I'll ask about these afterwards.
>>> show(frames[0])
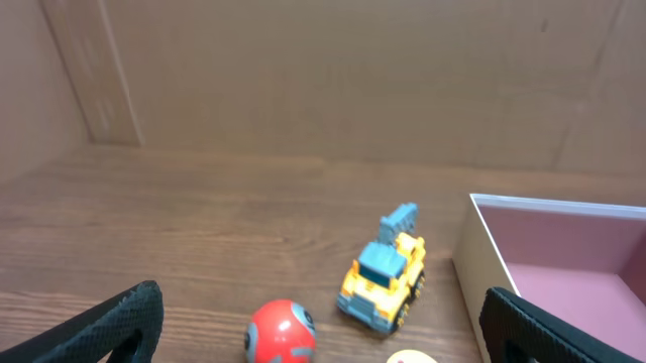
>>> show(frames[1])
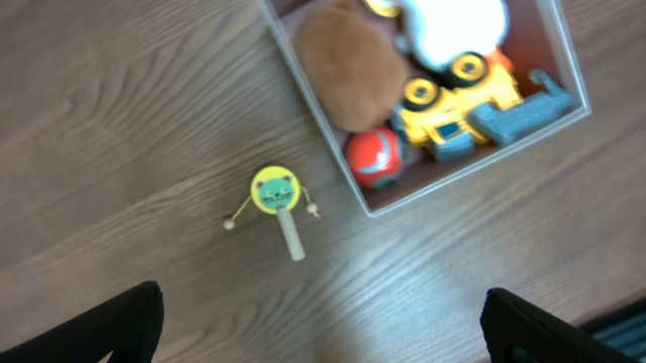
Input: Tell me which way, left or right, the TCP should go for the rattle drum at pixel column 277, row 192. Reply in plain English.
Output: Hmm, left.
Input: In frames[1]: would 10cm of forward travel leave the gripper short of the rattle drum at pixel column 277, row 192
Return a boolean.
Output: true
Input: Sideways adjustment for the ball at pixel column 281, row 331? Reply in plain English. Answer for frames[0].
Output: I'd say 3cm to the left.
